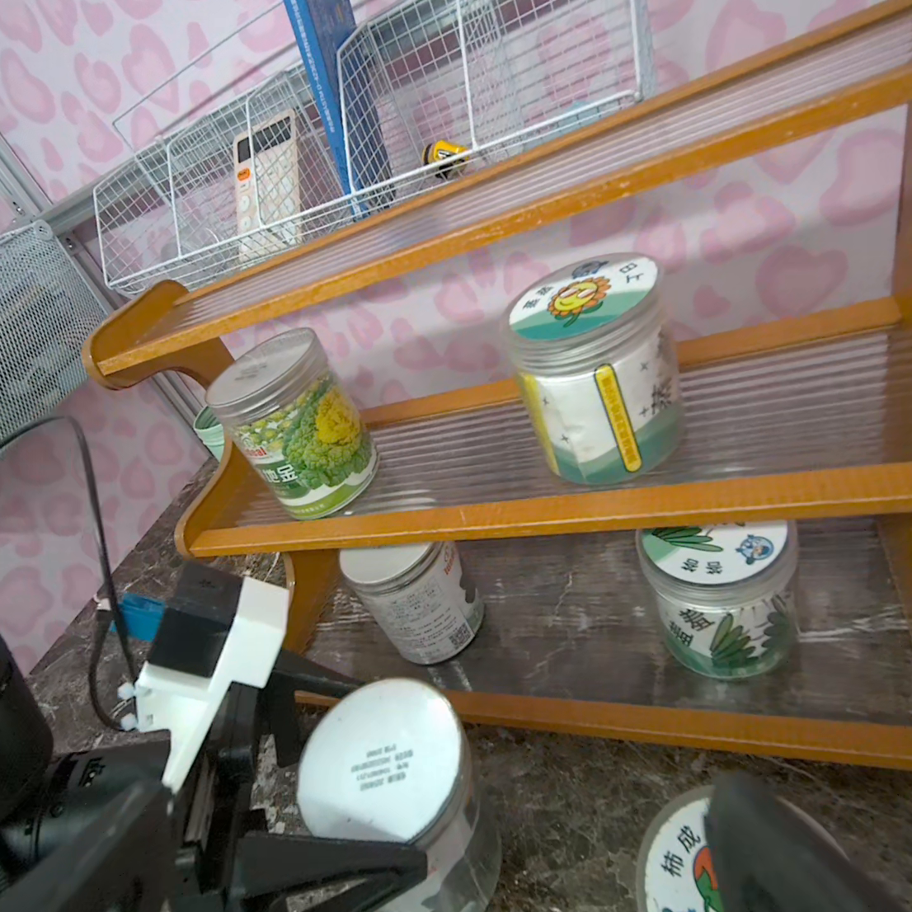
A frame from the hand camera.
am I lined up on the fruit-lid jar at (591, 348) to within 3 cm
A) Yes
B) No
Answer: B
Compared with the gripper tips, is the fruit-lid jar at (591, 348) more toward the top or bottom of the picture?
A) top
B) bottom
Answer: A
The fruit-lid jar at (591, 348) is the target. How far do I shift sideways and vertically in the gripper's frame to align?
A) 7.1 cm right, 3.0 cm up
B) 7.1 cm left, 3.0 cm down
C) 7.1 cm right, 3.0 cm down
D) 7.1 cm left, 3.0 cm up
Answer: A
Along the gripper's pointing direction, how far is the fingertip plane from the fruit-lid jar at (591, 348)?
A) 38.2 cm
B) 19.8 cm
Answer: B
